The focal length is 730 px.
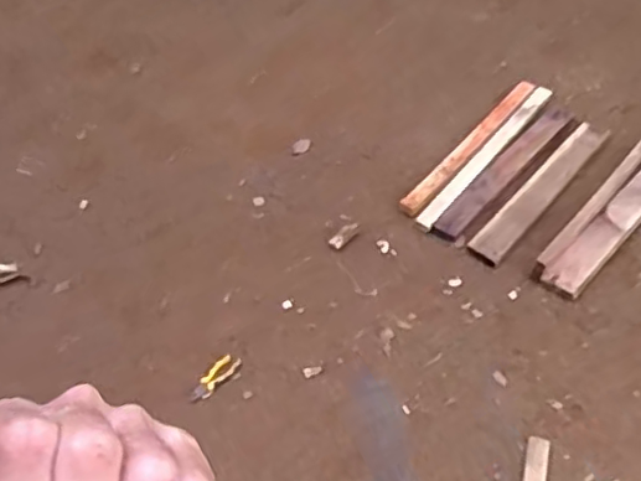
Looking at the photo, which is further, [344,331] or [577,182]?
[577,182]

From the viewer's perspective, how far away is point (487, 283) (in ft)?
6.568

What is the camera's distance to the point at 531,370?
5.938ft

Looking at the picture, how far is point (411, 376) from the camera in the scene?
182.8 cm

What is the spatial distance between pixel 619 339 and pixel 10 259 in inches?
66.45

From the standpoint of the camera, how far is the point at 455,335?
1.913m

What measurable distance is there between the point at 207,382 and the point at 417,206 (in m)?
0.815

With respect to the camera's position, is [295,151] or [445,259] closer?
[445,259]

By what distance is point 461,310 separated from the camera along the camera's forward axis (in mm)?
1958

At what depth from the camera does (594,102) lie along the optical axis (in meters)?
2.475

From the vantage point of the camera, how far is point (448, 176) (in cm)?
225.7

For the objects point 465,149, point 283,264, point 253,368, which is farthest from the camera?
point 465,149

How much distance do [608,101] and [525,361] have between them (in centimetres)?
110.8

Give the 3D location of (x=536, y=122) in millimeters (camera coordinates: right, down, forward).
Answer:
(707, -388, 2387)

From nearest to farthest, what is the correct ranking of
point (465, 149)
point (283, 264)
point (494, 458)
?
point (494, 458)
point (283, 264)
point (465, 149)

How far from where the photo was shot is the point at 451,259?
207.2 centimetres

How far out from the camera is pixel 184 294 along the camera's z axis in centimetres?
207.7

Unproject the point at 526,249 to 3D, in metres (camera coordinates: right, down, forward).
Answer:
(0.576, 0.026, 2.051)

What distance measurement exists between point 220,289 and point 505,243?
817 mm

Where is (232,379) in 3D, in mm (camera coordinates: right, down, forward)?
(-220, 348, 1820)

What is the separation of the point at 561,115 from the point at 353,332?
42.69 inches

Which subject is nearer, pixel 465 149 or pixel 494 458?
pixel 494 458

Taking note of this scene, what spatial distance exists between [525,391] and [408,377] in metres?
0.278
